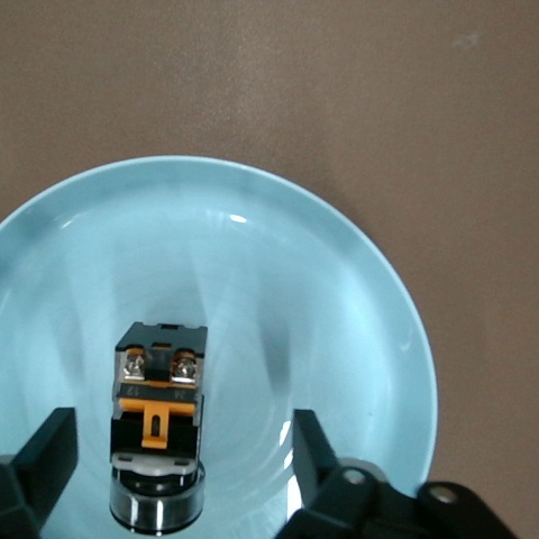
**Would the gripper have to move left or right to meet the light blue plate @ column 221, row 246? Tell me briefly.**
That's right.

**Need depth of the light blue plate from the camera. Roughly is fine. Tell me briefly.**
That's 6 in.

**in my own camera frame should I move up or down so I'm pointing straight at the light blue plate
Tell me briefly.**
Move the hand up.

